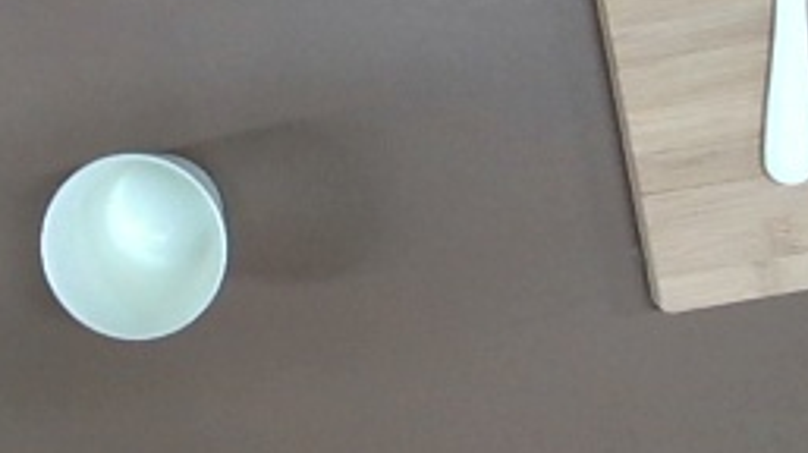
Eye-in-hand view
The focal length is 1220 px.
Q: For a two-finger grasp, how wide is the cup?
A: 8.0 cm
